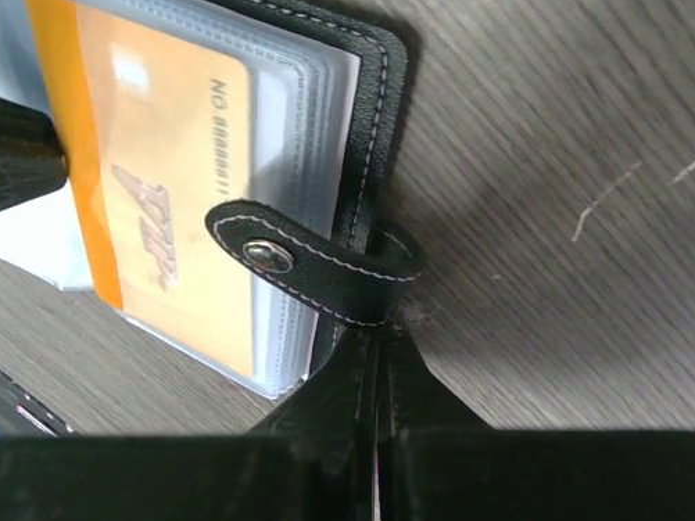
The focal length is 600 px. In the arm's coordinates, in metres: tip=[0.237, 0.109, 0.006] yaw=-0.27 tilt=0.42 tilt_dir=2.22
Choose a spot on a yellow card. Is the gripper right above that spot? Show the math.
Yellow card: pixel (150, 93)
Spot straight below the gripper: (379, 330)
Error right in the picture ≈ -0.042 m
Error up in the picture ≈ 0.060 m
Picture right, in the arm's axes = (cos(yaw), sin(yaw)) = (cos(-0.27), sin(-0.27)) = (0.964, -0.267)
Picture up, in the arm's axes = (-sin(yaw), cos(yaw)) = (0.267, 0.964)
Move = error right × picture right + error up × picture up = -0.042 × (0.964, -0.267) + 0.060 × (0.267, 0.964) = (-0.024, 0.069) m
New position = tip + move = (0.237, 0.109) + (-0.024, 0.069) = (0.213, 0.178) m
Distance to move = √((-0.024)² + 0.069²) = 0.073 m
Lined up (within 0.02 m)? 0.073 ≥ 0.02, so no
